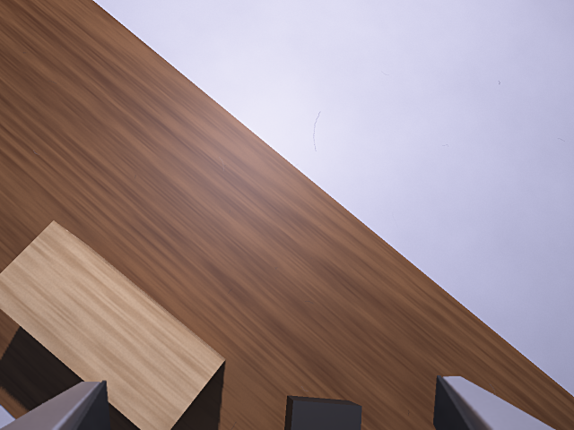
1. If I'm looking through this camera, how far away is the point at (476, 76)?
34.9 cm
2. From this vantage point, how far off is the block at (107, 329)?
21.9 cm
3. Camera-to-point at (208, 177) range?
30.4 cm
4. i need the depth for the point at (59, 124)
30.3 cm
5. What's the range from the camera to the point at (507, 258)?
31.2 cm
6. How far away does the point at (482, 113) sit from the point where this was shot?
34.1 cm
